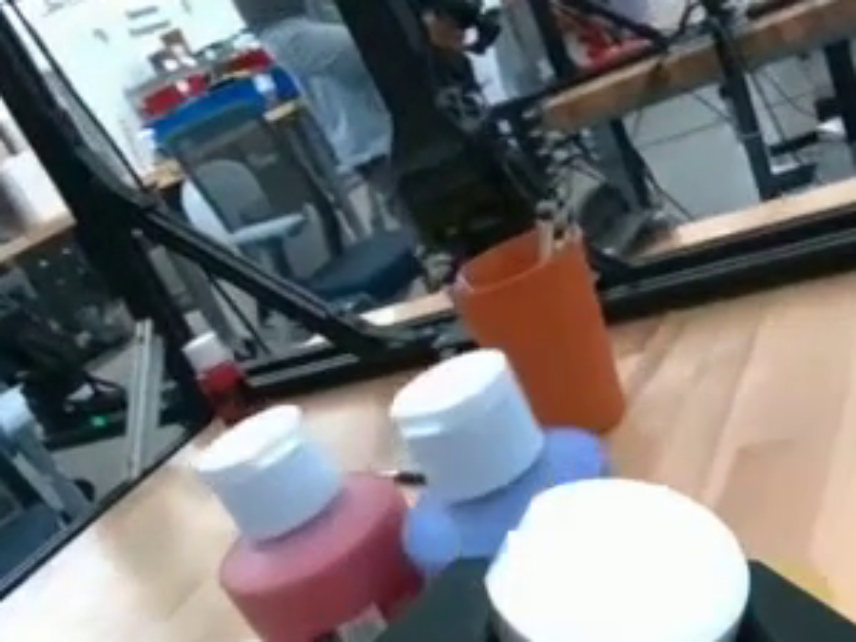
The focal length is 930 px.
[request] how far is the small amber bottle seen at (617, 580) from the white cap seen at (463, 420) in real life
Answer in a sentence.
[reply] The distance is about 96 millimetres.
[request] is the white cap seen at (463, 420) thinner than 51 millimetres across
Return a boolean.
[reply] true
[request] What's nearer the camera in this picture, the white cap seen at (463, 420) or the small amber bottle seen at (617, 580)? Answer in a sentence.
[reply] Pretty sure it's the small amber bottle.
